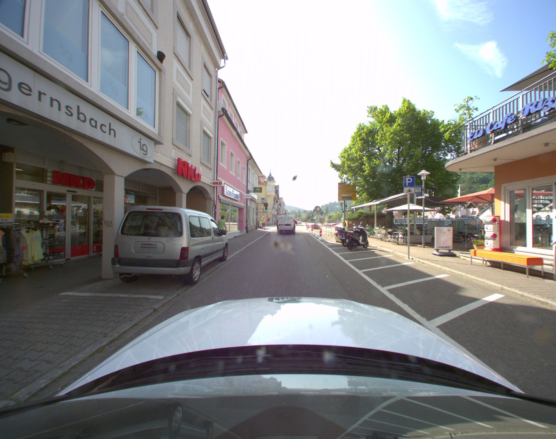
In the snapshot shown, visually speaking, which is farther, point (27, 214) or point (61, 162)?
point (61, 162)

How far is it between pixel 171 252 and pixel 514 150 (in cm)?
972

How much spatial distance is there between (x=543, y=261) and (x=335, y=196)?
21.7m

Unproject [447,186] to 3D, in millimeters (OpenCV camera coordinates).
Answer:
(14589, -2752, 18330)

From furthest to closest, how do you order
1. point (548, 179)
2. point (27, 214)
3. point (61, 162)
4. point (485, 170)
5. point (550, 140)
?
point (485, 170) → point (61, 162) → point (27, 214) → point (548, 179) → point (550, 140)

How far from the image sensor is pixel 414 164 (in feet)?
58.0

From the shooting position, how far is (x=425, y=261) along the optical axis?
23.6 ft

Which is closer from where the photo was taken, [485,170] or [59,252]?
[59,252]

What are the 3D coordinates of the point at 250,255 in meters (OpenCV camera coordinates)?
(-1.30, 1.52, 8.59)

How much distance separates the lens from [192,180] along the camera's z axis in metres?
9.15

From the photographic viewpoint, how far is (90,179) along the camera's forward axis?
7501 mm

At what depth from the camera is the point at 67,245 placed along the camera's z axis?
7000mm

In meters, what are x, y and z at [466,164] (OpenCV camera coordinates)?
(6.80, -1.97, 7.68)

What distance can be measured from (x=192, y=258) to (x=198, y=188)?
25.9 ft

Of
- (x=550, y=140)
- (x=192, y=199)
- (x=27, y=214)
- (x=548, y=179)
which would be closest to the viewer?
(x=550, y=140)

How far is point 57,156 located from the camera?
20.3 ft

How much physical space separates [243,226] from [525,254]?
57.3 ft

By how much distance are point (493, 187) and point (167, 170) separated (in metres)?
11.6

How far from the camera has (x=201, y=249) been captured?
476 cm

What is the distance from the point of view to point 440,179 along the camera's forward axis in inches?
721

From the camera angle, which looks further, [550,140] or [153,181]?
[153,181]

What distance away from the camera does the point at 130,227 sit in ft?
15.2

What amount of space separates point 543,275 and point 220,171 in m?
13.6
